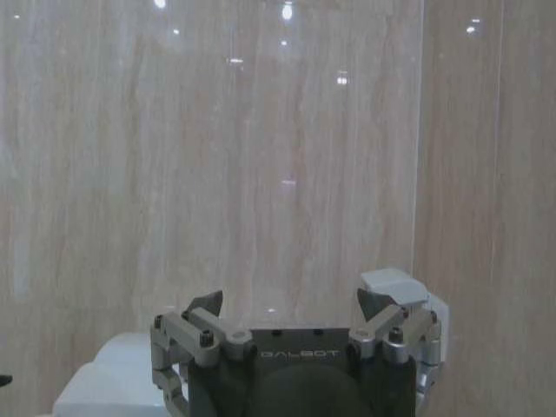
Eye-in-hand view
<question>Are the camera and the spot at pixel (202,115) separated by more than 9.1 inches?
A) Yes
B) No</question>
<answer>A)</answer>
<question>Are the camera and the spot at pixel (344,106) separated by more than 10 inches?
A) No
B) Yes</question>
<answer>B)</answer>
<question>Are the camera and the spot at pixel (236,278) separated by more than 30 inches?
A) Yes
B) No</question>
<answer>B)</answer>
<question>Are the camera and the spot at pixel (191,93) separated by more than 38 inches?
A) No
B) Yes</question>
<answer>A)</answer>
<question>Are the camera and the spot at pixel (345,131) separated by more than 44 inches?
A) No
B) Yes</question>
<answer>A)</answer>
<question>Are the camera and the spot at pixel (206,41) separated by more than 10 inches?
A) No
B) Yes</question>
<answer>B)</answer>
